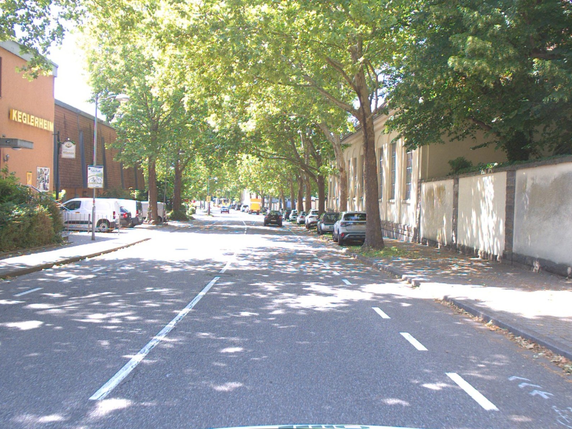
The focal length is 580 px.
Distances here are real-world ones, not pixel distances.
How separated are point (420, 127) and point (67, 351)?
69.1 ft

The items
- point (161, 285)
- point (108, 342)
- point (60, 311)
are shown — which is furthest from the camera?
point (161, 285)

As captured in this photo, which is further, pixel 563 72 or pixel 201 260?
pixel 201 260

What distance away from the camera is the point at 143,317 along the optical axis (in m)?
8.17

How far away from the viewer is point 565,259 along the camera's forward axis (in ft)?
43.7

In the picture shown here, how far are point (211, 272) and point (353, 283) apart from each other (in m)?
3.70

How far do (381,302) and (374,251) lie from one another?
11043mm

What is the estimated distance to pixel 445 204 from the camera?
2346cm

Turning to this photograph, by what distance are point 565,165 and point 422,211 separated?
14014mm

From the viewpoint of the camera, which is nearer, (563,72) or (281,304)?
(281,304)

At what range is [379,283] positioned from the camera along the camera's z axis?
40.9ft

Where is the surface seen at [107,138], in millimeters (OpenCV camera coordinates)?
(-15149, -6179, 49162)

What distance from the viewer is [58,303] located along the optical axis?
9310mm

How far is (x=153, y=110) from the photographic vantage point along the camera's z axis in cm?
4611

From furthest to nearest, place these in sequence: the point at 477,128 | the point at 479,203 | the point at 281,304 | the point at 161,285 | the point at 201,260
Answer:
the point at 477,128
the point at 479,203
the point at 201,260
the point at 161,285
the point at 281,304

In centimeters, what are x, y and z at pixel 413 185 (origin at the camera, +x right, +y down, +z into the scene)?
(648, -139, 2917)

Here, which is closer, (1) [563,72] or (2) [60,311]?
(2) [60,311]

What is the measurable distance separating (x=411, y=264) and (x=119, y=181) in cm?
4049

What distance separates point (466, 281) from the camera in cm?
1228

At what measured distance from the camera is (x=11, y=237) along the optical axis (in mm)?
16427

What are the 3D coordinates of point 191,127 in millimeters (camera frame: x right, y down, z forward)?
(-7034, -6154, 42785)

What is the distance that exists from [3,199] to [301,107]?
43.9 feet

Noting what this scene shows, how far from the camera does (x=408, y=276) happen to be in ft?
43.9
